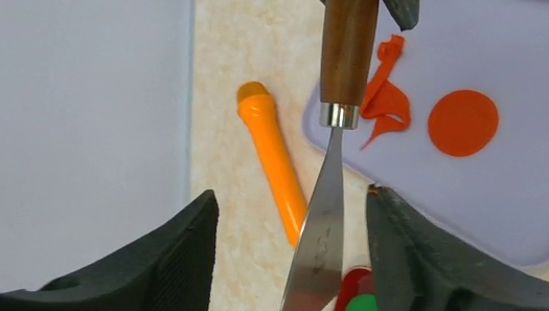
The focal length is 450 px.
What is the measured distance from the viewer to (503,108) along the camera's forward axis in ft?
1.27

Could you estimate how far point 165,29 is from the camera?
753mm

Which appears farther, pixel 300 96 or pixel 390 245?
pixel 300 96

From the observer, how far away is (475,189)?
39.5 cm

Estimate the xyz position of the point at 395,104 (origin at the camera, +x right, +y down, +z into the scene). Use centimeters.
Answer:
(12.7, -5.3, 46.3)

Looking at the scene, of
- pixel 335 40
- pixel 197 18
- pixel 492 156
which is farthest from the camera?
pixel 197 18

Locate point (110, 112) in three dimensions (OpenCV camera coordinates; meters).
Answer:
(-0.232, -0.062, 0.653)

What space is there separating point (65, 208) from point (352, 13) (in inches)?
19.70

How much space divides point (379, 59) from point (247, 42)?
0.789 feet

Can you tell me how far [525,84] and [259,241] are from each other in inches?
13.85

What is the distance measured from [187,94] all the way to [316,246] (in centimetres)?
57.7

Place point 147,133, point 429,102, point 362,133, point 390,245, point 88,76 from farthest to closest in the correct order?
point 147,133 → point 88,76 → point 362,133 → point 429,102 → point 390,245

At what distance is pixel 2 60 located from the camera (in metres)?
0.56

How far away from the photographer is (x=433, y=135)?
429 mm

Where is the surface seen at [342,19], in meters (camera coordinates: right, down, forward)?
(0.032, -0.063, 0.205)

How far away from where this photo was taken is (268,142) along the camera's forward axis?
552 millimetres

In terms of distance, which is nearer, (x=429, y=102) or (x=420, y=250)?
(x=420, y=250)

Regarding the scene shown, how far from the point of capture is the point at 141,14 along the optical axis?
72.3 cm

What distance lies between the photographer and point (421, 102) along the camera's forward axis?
1.461 feet

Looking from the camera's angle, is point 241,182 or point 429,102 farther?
point 241,182

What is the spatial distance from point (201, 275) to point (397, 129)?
1.216 feet

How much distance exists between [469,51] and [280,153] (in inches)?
9.41

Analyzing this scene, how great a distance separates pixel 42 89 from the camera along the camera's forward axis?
23.16 inches
